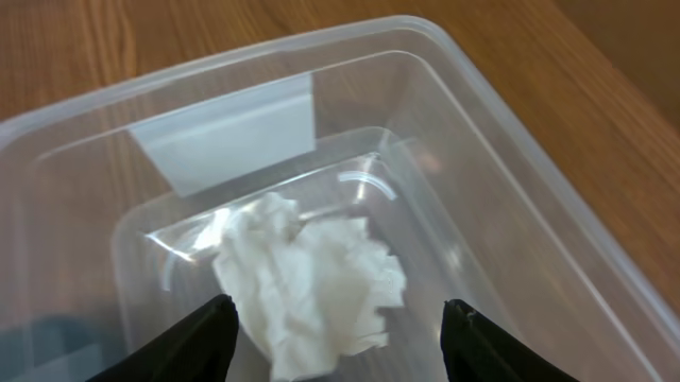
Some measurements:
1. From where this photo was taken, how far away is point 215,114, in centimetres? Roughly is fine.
16 cm
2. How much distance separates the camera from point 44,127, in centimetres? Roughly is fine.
13 cm
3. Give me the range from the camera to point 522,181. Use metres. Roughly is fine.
0.14 m
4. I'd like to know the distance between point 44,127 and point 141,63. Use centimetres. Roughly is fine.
17 cm
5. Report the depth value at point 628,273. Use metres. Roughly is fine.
0.12 m
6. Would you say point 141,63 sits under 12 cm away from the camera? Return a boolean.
false
